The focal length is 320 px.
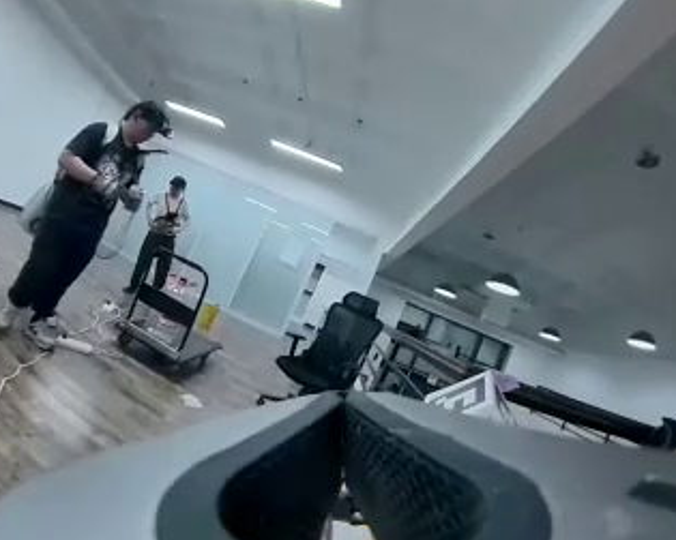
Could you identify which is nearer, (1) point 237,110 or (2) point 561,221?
(2) point 561,221

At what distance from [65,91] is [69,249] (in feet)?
14.574

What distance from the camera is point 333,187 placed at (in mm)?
5842

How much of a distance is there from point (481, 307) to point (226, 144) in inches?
244.45

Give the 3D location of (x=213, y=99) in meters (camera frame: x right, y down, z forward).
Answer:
(-2.397, -3.237, 5.454)

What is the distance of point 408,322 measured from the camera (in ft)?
21.510

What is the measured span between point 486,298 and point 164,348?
6131 millimetres

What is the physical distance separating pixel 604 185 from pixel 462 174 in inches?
91.61

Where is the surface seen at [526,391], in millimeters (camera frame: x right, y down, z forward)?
(706, 469, 1106)

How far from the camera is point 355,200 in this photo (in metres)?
5.820

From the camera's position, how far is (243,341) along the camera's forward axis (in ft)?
13.673

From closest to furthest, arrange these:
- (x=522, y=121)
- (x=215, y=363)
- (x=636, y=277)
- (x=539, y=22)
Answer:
1. (x=522, y=121)
2. (x=539, y=22)
3. (x=215, y=363)
4. (x=636, y=277)

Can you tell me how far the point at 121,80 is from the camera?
4190 mm

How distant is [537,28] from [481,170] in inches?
60.24

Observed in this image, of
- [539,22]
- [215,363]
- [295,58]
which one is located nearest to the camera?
[539,22]

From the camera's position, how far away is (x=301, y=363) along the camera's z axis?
2.574 metres

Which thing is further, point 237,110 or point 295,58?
point 237,110

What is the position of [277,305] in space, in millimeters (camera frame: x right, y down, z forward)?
(-1019, 612, 5481)

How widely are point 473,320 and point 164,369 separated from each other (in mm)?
5887

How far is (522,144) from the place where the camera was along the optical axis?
4.939 feet

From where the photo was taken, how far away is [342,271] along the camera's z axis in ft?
18.698

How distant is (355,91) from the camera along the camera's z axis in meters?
3.890

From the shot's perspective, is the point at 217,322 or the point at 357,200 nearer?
the point at 217,322
